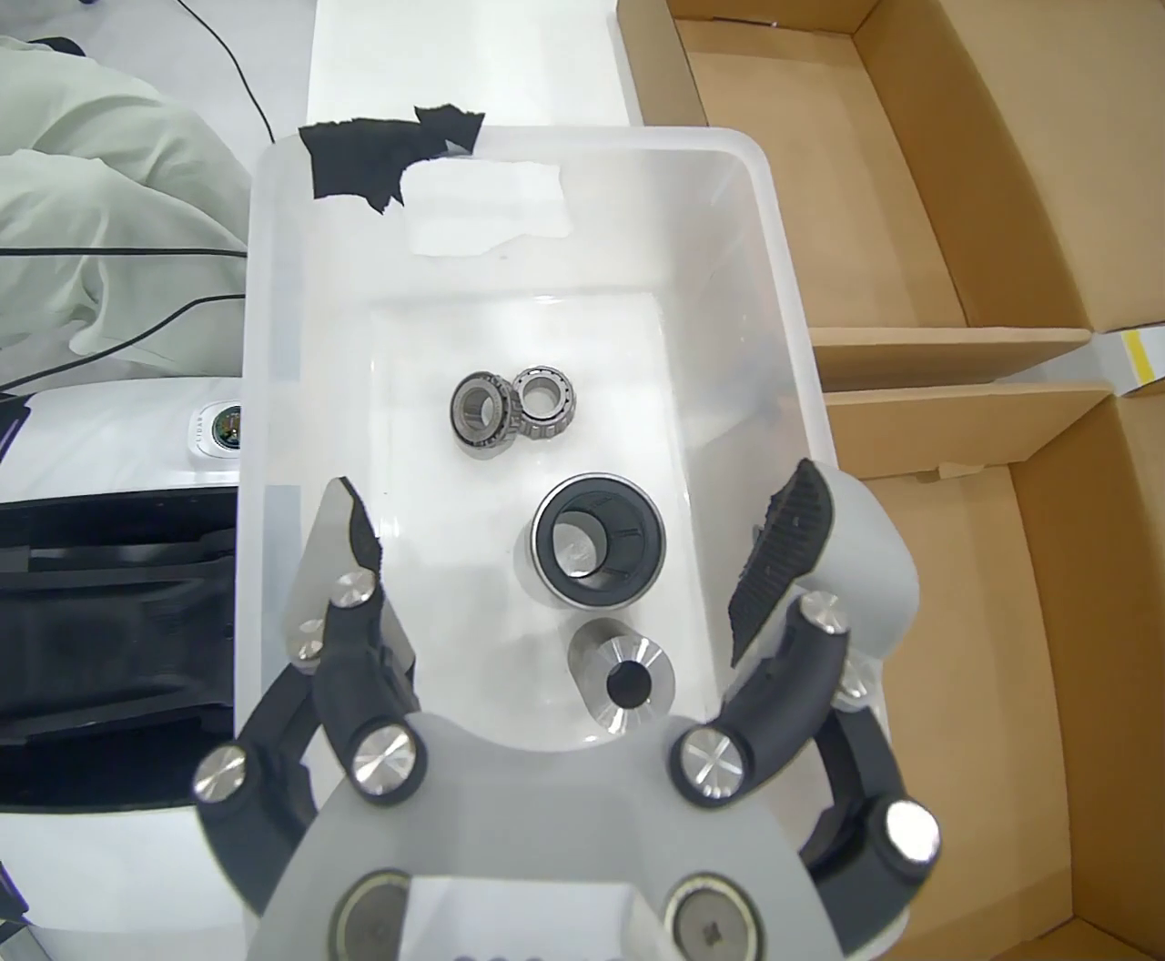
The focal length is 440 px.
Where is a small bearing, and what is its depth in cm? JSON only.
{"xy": [543, 391], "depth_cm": 23.3}
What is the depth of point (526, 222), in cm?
19.9
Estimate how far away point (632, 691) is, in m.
0.167
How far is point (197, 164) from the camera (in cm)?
44.5
